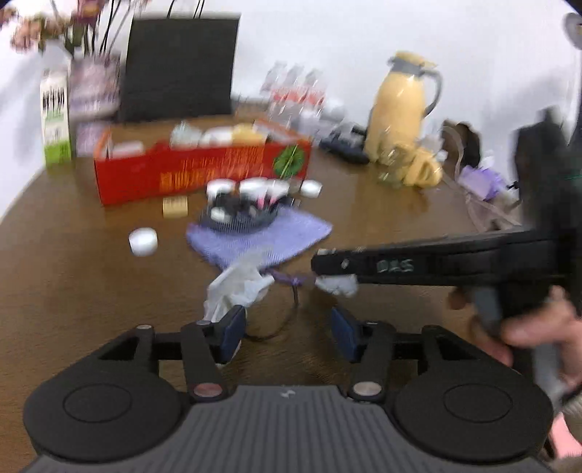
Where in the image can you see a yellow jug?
(400, 106)

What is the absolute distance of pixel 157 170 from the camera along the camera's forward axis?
1.035ft

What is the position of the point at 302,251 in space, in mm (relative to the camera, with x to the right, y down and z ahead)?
(14, 8, 280)

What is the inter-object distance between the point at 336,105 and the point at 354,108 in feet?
0.472

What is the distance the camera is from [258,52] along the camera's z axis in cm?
61.7

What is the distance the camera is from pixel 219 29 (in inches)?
17.82

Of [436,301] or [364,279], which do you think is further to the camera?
[436,301]

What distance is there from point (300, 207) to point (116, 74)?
20.50 inches

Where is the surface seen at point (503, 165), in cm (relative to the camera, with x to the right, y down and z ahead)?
(142.8, -51.6, 132.5)

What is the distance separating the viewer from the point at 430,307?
23.8cm

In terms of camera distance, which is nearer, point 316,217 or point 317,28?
point 316,217

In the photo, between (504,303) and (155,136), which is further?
(155,136)

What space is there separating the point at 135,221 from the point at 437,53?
128.4 centimetres

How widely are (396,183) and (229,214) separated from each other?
0.373m

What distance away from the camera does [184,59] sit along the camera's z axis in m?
0.466

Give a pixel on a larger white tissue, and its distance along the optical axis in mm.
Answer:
(236, 287), 160 mm

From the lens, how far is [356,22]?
65.1cm

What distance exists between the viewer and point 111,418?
0.041 meters

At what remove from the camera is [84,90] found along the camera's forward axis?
0.383 meters
